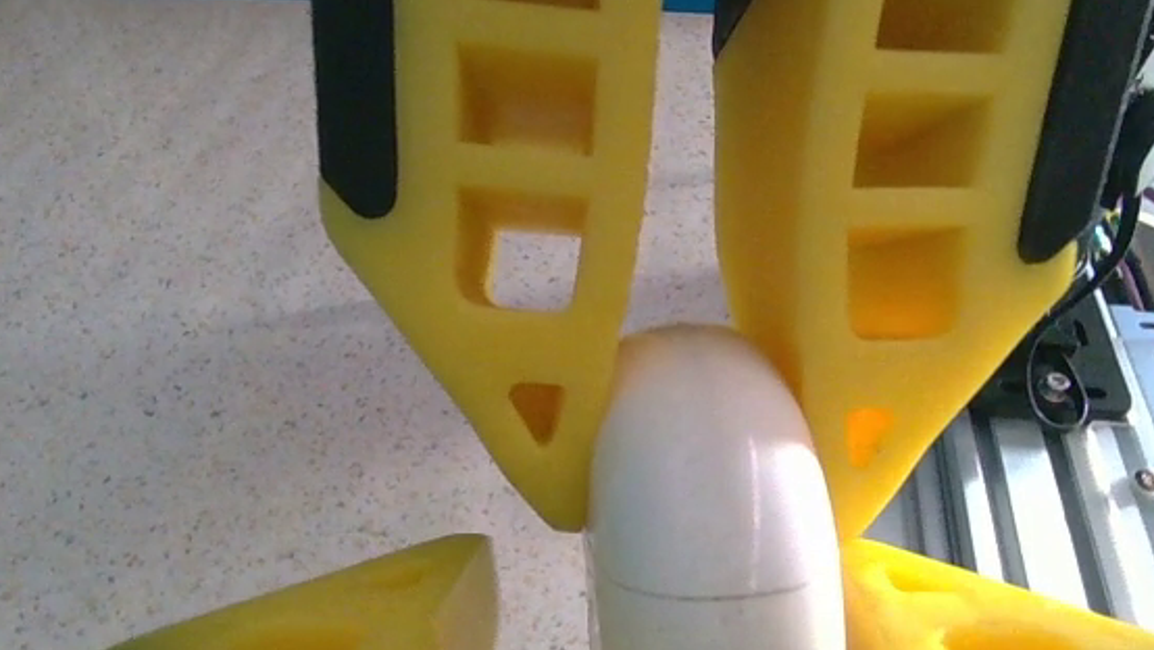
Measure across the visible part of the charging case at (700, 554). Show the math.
Physical size ≈ 2.0 cm
Edges: (588, 554), (838, 554)
Size in pixels = 838 − 588 = 250 px
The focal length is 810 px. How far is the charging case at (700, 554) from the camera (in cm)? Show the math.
Depth = focal length × physical size / size in pixels = 810 × 2.0 / 250 = 6.5 cm
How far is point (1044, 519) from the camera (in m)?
0.33
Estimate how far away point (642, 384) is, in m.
0.07
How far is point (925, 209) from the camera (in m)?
0.07
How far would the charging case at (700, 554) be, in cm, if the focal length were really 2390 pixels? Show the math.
Depth = focal length × physical size / size in pixels = 2390 × 2.0 / 250 = 19.1 cm
